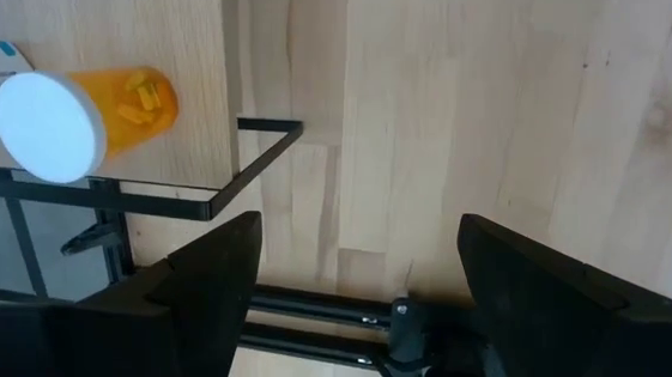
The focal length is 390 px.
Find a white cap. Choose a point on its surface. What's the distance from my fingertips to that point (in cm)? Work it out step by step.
Where the fingertips would meet: at (362, 232), depth ~ 11.0 cm
White cap: at (50, 126), depth ~ 15.2 cm
Forward = object depth - fingertip depth = 15.2 - 11.0 = 4.2 cm
Right of the fingertips ~ -12.0 cm
Down from the fingertips ~ -3.4 cm
Distance = sqrt(forward**2 + right**2 + down**2) = sqrt(4.2**2 + (-12.0)**2 + (-3.4)**2) = 13.2 cm
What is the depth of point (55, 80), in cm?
14.7
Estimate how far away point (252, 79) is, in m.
0.356
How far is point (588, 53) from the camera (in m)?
0.299
